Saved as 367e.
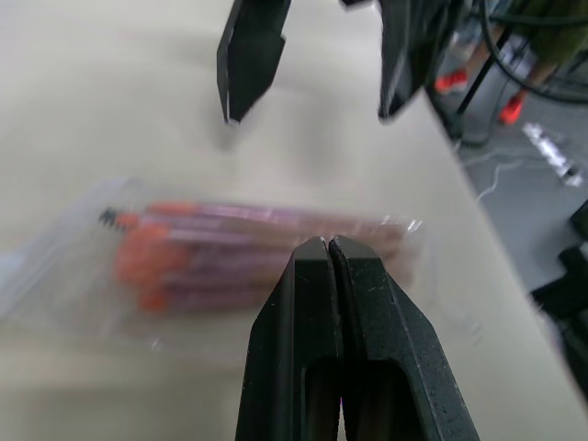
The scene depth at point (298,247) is 8.6 centimeters.
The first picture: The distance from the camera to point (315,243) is 9.1 centimeters.
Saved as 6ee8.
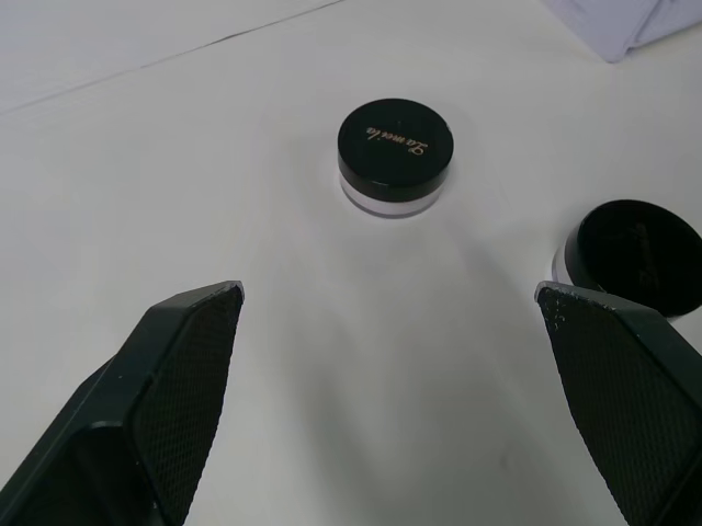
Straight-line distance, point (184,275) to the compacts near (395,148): 11.1 centimeters.
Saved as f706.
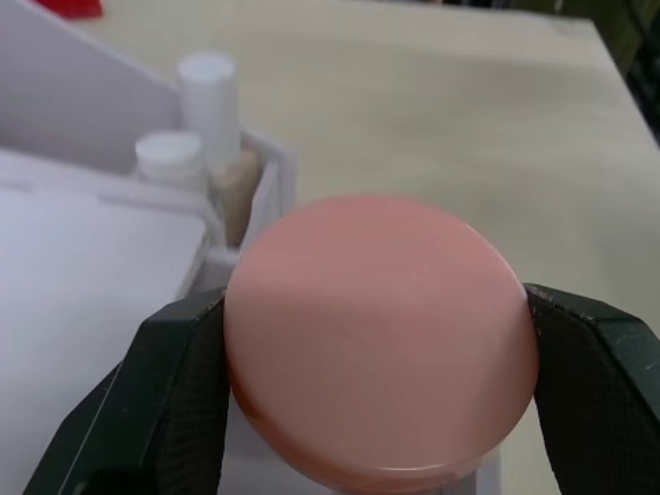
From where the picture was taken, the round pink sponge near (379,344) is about 8.9 centimeters away.
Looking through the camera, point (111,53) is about 25.1 centimeters away.
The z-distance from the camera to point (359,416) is 8.2 centimeters.
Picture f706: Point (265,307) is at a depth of 9.2 centimeters.
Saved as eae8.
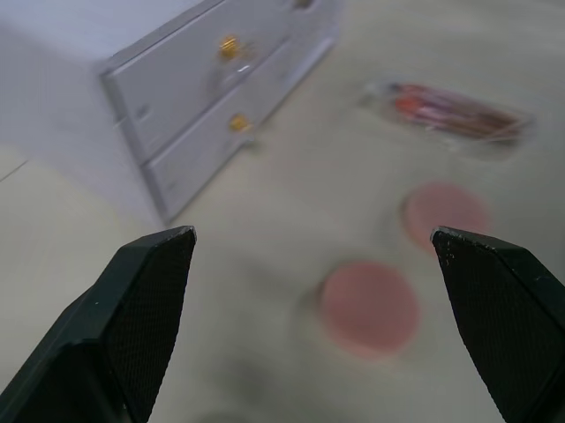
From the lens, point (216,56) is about 20.1 centimeters away.
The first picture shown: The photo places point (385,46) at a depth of 10.9 centimeters.
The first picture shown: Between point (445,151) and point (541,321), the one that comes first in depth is point (541,321).
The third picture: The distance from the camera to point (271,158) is 27.2 centimeters.
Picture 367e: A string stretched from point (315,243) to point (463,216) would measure 13.0 centimeters.
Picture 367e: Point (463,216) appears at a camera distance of 19.0 centimeters.
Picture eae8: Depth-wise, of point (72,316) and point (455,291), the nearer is point (72,316).
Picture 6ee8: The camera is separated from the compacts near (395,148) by 19.5 centimeters.
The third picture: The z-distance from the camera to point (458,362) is 8.8 centimeters.
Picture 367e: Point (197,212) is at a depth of 14.6 centimeters.
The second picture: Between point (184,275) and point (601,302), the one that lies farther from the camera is point (184,275).
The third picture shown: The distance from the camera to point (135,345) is 7.5 centimeters.
